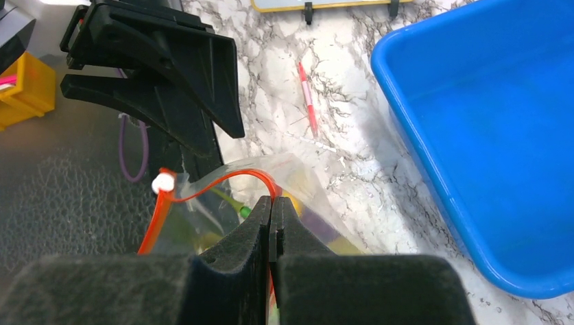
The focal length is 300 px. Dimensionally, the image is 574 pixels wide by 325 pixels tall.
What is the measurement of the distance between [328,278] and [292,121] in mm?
462

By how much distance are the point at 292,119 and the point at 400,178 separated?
7.49 inches

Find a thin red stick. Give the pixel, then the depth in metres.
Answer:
(308, 101), 0.485 metres

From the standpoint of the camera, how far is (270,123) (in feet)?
1.620

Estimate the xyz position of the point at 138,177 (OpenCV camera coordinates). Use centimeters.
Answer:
(-25.0, 2.6, 49.9)

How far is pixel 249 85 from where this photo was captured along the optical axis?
1.737 ft

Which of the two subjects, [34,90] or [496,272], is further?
[34,90]

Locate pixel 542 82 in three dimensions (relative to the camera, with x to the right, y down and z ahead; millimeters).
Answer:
(369, -116, 423)

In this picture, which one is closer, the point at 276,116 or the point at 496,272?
the point at 496,272

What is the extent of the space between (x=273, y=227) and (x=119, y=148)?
526 millimetres

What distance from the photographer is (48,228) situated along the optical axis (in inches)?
19.99

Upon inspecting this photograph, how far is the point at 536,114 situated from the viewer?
410 mm

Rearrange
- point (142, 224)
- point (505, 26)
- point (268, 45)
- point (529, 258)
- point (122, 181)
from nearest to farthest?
point (529, 258)
point (505, 26)
point (142, 224)
point (122, 181)
point (268, 45)

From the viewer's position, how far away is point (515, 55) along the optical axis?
1.440ft

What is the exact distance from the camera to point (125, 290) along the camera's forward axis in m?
0.031

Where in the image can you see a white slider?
(162, 182)

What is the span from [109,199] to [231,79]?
38.7cm

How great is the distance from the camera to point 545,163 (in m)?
0.385

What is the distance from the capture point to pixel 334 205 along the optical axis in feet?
1.395
